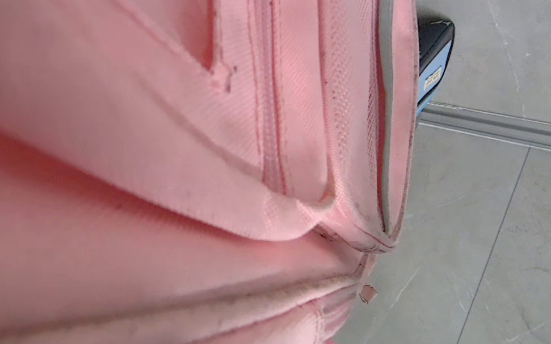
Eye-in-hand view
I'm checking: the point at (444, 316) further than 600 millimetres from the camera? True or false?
true
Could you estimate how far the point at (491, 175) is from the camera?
Estimated at 82.0 centimetres.
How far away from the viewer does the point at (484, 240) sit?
Looks like 78.4 centimetres.
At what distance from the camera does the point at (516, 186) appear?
The depth is 79.9 centimetres.
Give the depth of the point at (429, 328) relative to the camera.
Close to 76.1 centimetres.
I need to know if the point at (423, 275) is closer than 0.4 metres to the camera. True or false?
false
